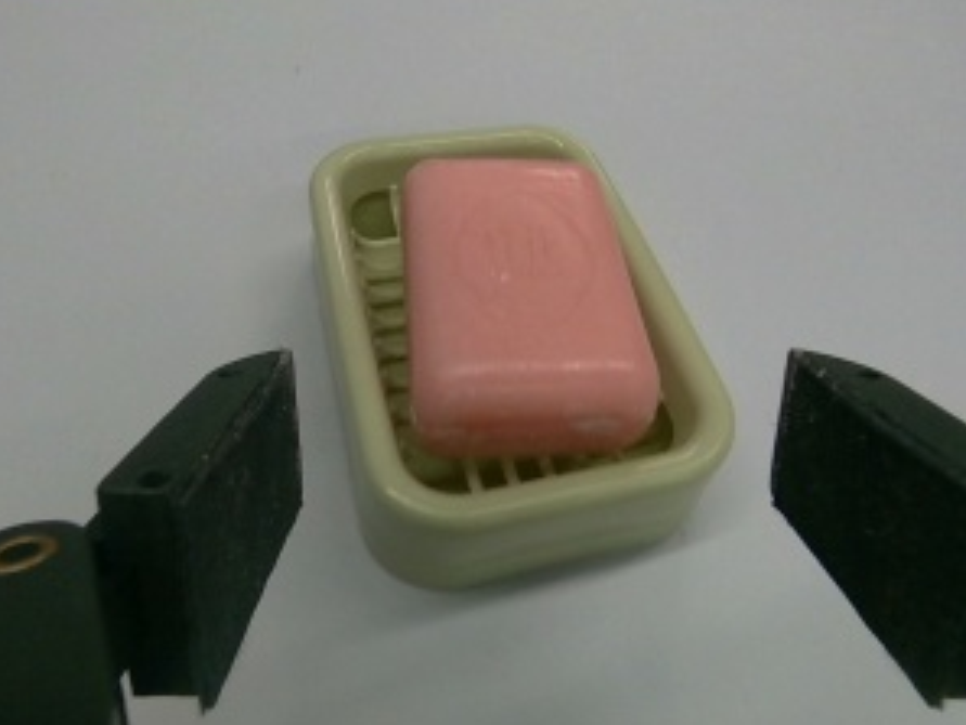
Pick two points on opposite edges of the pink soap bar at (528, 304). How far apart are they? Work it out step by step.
True size ~ 5.2 cm
Edge pixels: (406, 312), (633, 298)
Size in the image = sqrt((633 - 406)**2 + (312 - 298)**2) = 227 px
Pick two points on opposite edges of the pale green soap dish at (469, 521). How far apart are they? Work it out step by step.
True size ~ 8.5 cm
Edge pixels: (337, 377), (683, 317)
Size in the image = sqrt((683 - 337)**2 + (377 - 317)**2) = 351 px
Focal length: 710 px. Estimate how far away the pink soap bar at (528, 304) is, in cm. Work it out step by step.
Distance = focal length * true size / size in the image = 710 * 5.2 / 227 = 16.3 cm
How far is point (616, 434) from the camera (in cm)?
15.4
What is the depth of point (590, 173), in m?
0.186
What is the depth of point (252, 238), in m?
0.223
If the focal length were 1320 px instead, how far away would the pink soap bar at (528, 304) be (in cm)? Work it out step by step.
Distance = focal length * true size / size in the image = 1320 * 5.2 / 227 = 30.2 cm
